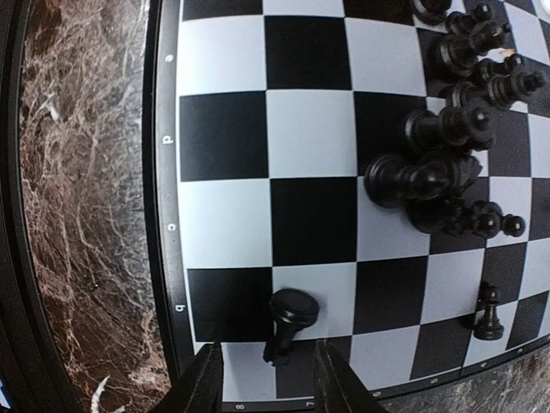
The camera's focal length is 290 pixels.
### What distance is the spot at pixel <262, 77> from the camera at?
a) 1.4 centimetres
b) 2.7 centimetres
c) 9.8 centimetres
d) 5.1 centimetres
c)

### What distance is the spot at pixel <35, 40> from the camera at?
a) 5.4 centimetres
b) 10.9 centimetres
b)

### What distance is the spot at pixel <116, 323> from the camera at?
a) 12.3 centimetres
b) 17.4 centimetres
a)

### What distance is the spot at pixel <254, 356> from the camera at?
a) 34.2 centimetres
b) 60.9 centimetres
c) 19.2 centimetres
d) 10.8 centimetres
d)

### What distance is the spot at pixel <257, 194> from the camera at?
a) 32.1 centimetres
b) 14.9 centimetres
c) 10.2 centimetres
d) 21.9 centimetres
c)

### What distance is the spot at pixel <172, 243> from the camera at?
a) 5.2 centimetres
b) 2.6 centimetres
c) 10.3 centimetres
c)

